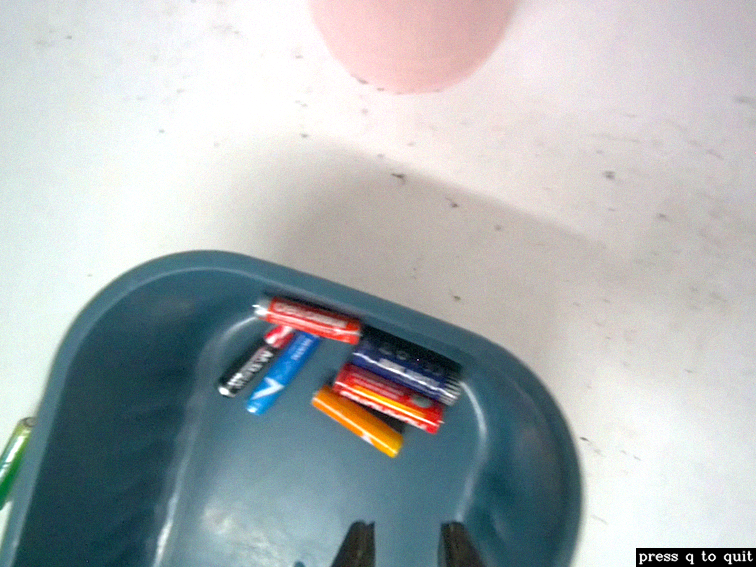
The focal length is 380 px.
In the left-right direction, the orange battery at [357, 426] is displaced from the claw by 18 millimetres to the left.
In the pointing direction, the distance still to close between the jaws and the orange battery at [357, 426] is 69 millimetres.
